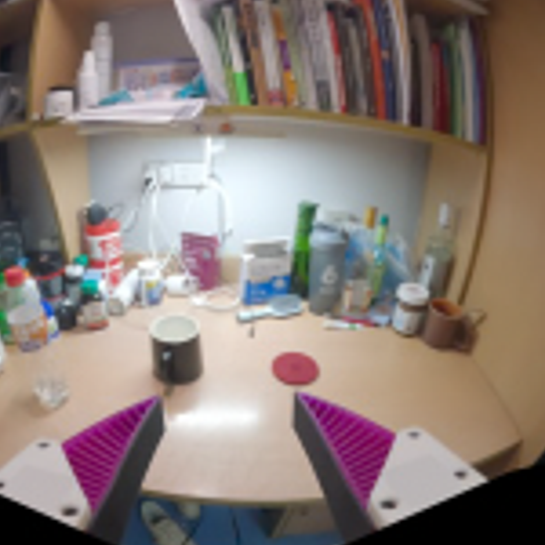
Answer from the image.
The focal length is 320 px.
Depth comparison of the red-topped container located at <103, 241> and the flat round red disc located at <292, 368>: the farther is the red-topped container.
Depth comparison of the point at <78, 212> and the point at <118, 368>: the farther is the point at <78, 212>.
Depth comparison of the point at <1, 194> and the point at <187, 376>: the farther is the point at <1, 194>.
Depth comparison of the point at <401, 307> and the point at <361, 503>: the farther is the point at <401, 307>.
The camera sees the point at <317, 52> at a depth of 20.5 inches.
